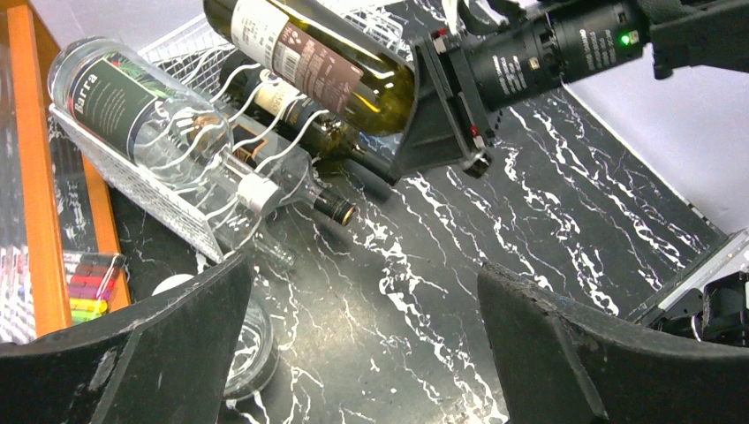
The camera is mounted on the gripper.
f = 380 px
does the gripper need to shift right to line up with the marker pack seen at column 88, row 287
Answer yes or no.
No
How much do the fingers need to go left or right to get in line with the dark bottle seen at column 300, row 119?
Left: 87 millimetres
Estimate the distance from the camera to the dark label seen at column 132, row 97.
331 millimetres
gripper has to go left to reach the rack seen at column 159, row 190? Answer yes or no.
Yes
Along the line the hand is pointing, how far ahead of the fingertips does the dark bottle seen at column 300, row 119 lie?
342 millimetres
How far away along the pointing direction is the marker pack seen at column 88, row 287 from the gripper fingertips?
118 millimetres
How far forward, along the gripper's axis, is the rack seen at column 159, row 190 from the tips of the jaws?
163 millimetres
